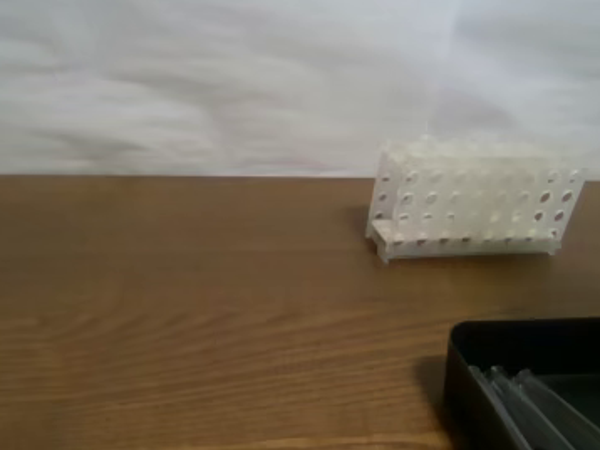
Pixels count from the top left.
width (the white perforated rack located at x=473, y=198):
98 mm.
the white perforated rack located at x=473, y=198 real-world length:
178 mm.
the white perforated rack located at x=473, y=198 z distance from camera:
458 mm.
